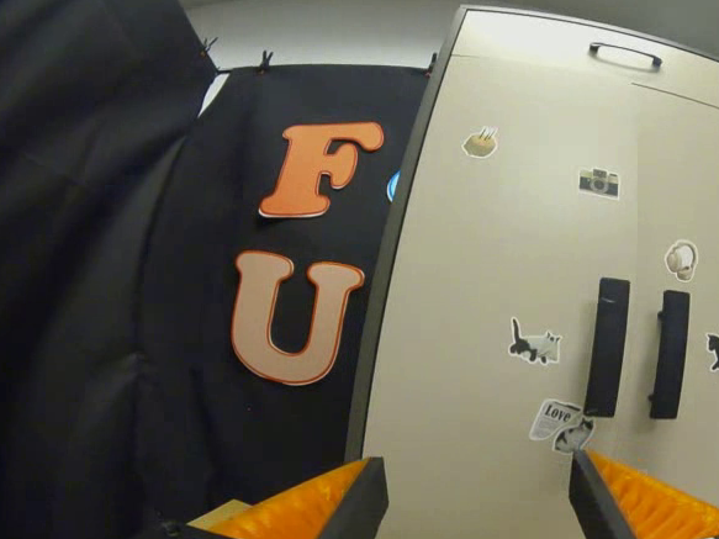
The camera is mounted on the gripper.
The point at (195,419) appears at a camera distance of 884 mm.
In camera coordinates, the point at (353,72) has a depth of 1088 mm.
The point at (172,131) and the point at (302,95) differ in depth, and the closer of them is the point at (172,131).
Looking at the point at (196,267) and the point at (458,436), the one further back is the point at (196,267).
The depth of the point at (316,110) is 1048 mm.
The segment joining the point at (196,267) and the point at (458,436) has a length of 786 mm.
